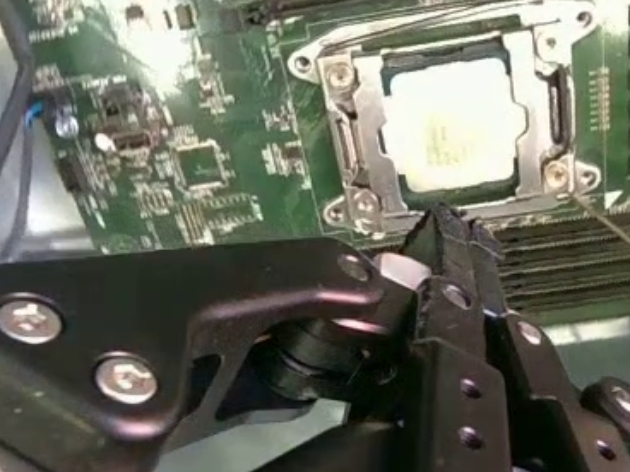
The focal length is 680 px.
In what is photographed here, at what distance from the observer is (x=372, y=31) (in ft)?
0.741

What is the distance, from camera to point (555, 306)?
26.2 centimetres

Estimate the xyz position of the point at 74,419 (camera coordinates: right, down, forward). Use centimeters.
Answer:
(-2.3, 1.7, 6.6)

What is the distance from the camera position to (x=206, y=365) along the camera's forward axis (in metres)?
0.095

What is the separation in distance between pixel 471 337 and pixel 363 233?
15.2 cm

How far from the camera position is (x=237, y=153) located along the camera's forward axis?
25.3 centimetres

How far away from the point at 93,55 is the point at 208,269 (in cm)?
17.3

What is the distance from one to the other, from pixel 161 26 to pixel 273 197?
6.8 centimetres

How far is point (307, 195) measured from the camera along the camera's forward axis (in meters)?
0.256

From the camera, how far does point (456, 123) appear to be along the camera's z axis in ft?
0.754

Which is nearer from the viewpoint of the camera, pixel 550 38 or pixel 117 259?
pixel 117 259

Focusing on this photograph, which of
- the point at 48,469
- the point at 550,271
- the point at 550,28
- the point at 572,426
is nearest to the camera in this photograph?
the point at 48,469

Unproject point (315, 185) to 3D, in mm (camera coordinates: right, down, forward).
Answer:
(1, -18, 254)

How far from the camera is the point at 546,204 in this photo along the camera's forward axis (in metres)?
0.245

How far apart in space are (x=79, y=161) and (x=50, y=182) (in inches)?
1.11

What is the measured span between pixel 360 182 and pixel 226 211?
5.3cm

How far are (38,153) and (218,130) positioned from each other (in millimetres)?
77

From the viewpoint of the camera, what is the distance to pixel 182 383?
7.5 centimetres

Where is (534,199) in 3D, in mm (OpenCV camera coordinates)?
(81, -14, 244)

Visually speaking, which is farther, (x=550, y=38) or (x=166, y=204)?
(x=166, y=204)

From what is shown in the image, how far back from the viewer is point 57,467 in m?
0.069

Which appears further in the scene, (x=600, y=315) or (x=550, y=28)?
(x=600, y=315)

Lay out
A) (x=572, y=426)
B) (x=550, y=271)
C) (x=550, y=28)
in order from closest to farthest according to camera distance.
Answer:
(x=572, y=426)
(x=550, y=28)
(x=550, y=271)
